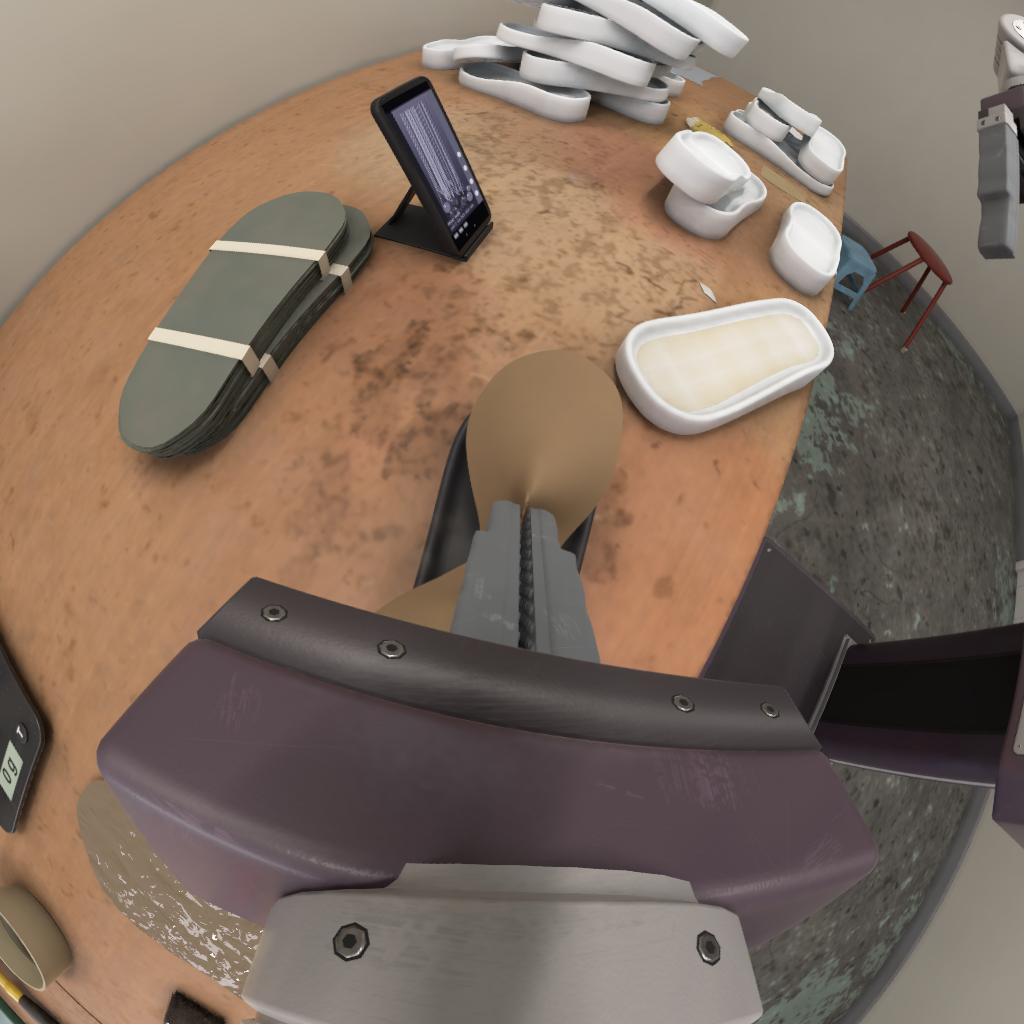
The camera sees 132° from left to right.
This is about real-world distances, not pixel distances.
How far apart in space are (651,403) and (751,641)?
62.9cm

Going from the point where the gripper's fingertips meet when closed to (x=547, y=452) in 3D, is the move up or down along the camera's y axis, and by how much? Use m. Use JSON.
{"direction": "up", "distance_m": 0.034}

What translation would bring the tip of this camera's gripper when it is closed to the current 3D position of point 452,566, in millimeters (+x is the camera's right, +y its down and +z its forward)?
(-36, 23, 66)

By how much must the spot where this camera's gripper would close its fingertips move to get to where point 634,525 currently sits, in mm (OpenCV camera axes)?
(82, 1, 114)

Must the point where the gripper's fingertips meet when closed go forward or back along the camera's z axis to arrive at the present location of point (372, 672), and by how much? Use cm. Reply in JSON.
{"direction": "back", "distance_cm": 12.6}

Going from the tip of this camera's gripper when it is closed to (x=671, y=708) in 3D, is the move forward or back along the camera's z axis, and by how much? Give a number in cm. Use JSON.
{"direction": "back", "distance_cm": 11.8}

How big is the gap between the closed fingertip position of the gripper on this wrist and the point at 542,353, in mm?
115

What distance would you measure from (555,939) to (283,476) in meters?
0.30

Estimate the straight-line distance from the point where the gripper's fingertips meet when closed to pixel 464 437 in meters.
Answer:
0.11

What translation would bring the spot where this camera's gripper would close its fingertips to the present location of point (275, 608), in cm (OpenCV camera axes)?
(-4.2, 0.8, -12.0)

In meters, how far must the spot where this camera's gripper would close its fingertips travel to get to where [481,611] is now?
0.09

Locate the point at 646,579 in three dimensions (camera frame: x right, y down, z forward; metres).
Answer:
(0.091, 0.046, 0.290)

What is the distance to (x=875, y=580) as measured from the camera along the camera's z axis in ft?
3.54

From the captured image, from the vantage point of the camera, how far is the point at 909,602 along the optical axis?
1081mm

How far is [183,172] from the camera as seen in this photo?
0.36m

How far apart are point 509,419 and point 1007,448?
347.0 centimetres

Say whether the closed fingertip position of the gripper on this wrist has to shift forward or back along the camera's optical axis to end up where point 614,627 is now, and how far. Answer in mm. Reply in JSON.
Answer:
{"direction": "forward", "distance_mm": 92}

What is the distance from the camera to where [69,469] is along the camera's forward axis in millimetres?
248

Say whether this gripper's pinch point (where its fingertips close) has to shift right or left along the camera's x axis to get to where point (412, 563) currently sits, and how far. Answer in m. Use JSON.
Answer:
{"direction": "left", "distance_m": 0.065}

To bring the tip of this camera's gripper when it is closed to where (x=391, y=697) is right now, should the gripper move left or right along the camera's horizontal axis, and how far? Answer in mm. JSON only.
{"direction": "left", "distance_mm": 19}
